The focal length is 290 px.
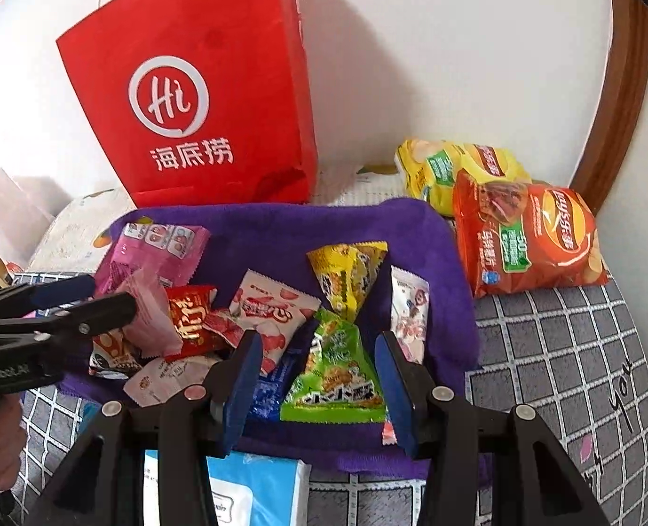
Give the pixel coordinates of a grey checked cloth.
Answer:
[563,354]

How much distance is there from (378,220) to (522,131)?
29.4 centimetres

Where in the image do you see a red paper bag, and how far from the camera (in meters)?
(199, 94), 0.195 meters

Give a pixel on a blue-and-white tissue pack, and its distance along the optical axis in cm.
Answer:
(257,504), 10.0 cm

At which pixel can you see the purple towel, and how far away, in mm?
(276, 231), 272 mm

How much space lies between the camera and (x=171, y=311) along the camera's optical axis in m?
0.20

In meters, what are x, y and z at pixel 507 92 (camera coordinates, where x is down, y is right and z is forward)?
(-0.227, 0.246, 0.279)

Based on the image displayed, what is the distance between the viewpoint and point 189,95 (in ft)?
0.64

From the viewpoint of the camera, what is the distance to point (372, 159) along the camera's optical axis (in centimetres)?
37.5

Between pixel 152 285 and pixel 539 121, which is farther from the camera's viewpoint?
pixel 539 121

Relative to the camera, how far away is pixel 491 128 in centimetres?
32.4

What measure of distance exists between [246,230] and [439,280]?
18.4 centimetres

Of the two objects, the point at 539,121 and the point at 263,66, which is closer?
the point at 263,66

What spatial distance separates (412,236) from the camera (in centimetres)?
24.2

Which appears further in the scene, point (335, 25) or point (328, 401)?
point (335, 25)

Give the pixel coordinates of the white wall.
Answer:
[453,38]

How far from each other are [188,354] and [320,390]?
9.7 cm

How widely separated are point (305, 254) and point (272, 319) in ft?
0.26

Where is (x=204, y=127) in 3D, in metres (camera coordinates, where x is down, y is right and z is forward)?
(-0.121, -0.106, 0.221)

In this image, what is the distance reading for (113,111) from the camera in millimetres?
197

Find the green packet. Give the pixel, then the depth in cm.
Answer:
(334,377), 15.8 cm

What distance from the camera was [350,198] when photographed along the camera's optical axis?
0.33 meters

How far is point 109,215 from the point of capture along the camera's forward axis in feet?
1.15
